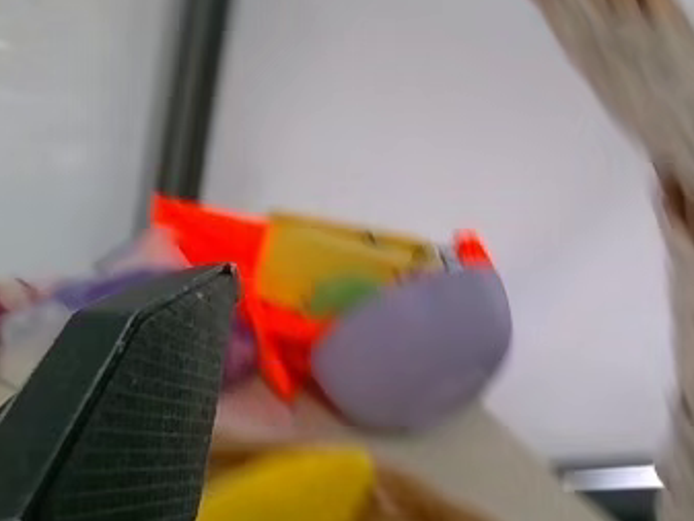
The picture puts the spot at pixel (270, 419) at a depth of 19.6in.
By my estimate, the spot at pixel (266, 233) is 21.0in from the camera.
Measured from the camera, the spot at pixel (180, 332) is 3.3in away.
